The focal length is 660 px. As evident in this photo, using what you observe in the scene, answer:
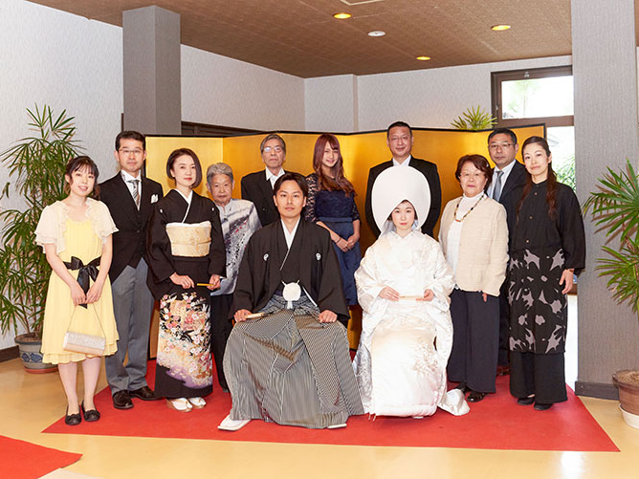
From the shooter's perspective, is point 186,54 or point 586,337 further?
point 186,54

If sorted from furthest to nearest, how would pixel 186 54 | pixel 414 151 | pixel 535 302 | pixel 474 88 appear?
pixel 474 88
pixel 186 54
pixel 414 151
pixel 535 302

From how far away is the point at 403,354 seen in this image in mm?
3516

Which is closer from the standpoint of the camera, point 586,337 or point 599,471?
point 599,471

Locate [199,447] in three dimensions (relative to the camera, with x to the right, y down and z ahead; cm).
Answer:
(-60, 105, 331)

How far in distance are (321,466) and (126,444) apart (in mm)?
1051

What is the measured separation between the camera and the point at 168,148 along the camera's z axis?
5.25 m

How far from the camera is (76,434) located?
351cm

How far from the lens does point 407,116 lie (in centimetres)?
888

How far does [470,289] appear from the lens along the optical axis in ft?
13.1

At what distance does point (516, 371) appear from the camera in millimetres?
3946

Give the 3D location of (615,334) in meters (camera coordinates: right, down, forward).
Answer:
(1.81, 0.58, 4.05)

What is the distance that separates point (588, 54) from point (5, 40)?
14.3 feet

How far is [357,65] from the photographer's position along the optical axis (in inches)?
332

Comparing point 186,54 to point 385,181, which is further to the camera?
point 186,54

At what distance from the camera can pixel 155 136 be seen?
5208mm

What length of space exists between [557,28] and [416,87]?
239 cm

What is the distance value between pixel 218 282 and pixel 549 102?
19.1 ft

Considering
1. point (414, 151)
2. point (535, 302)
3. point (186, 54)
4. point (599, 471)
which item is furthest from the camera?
point (186, 54)

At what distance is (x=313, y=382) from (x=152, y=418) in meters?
0.96

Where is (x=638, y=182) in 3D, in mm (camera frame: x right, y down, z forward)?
(1819, -327, 3774)

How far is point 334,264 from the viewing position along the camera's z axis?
384 centimetres

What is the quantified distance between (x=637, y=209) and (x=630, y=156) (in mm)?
659
